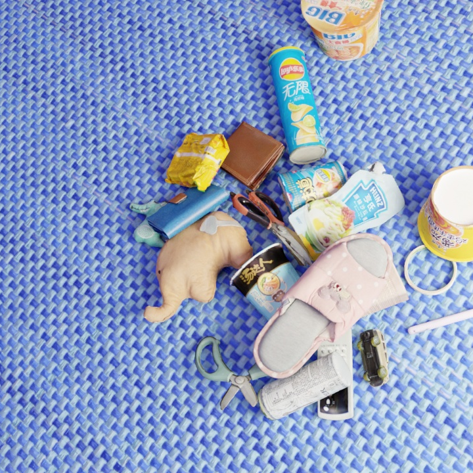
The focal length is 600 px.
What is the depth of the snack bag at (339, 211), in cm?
101.9
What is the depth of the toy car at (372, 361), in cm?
96.9
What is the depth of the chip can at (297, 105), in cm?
110.9
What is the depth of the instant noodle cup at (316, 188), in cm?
104.8
